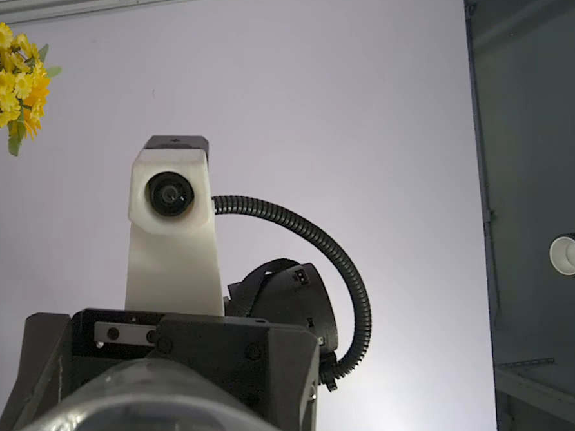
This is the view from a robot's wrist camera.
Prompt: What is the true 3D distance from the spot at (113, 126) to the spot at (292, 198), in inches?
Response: 13.7

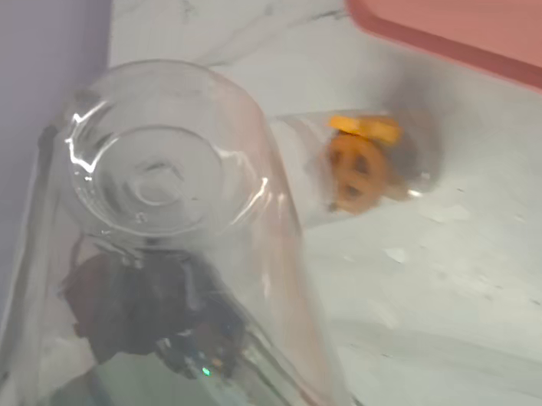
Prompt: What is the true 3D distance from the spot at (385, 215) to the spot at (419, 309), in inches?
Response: 2.5

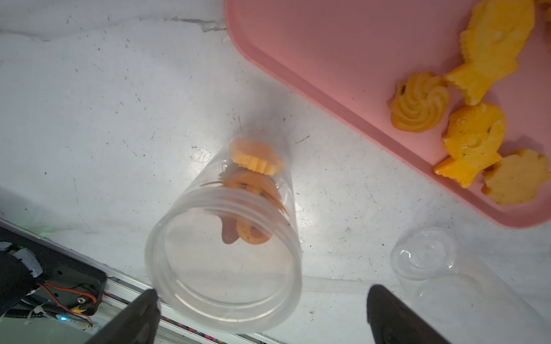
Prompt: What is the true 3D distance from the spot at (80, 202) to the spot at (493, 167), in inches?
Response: 15.0

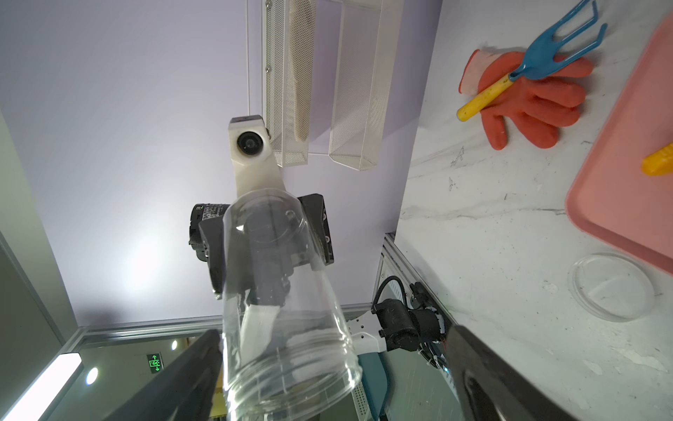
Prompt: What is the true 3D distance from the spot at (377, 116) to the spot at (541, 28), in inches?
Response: 10.6

